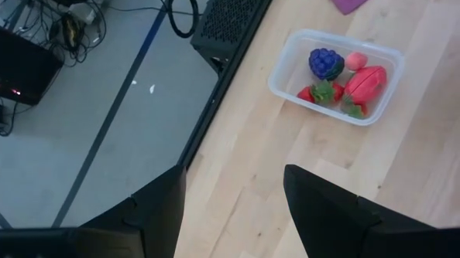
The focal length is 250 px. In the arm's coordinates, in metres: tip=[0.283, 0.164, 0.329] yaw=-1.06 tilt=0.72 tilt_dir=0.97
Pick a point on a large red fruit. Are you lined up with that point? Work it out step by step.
Large red fruit: pixel (365, 85)
Where the gripper would land if lowered vertically: (295, 199)
Gap right in the picture ≈ 0.118 m
Gap up in the picture ≈ 0.159 m
Picture right, in the arm's axes = (cos(yaw), sin(yaw)) = (cos(-1.06), sin(-1.06)) = (0.489, -0.872)
Picture up, in the arm's axes = (-sin(yaw), cos(yaw)) = (0.872, 0.489)
Move = gap right × picture right + gap up × picture up = 0.118 × (0.489, -0.872) + 0.159 × (0.872, 0.489) = (0.196, -0.025) m
Target = tip + move = (0.283, 0.164) + (0.196, -0.025) = (0.479, 0.139) m
Distance to move = √(0.196² + (-0.025)²) = 0.198 m
Lined up (within 0.02 m)? 0.198 ≥ 0.02, so no
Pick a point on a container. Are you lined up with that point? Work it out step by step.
Container: pixel (292, 76)
Where the gripper would land if lowered vertically: (295, 199)
Gap right in the picture ≈ 0.015 m
Gap up in the picture ≈ 0.216 m
Picture right, in the arm's axes = (cos(yaw), sin(yaw)) = (cos(-1.06), sin(-1.06)) = (0.489, -0.872)
Picture up, in the arm's axes = (-sin(yaw), cos(yaw)) = (0.872, 0.489)
Move = gap right × picture right + gap up × picture up = 0.015 × (0.489, -0.872) + 0.216 × (0.872, 0.489) = (0.196, 0.093) m
Target = tip + move = (0.283, 0.164) + (0.196, 0.093) = (0.479, 0.257) m
Distance to move = √(0.196² + 0.093²) = 0.217 m
Lined up (within 0.02 m)? 0.217 ≥ 0.02, so no
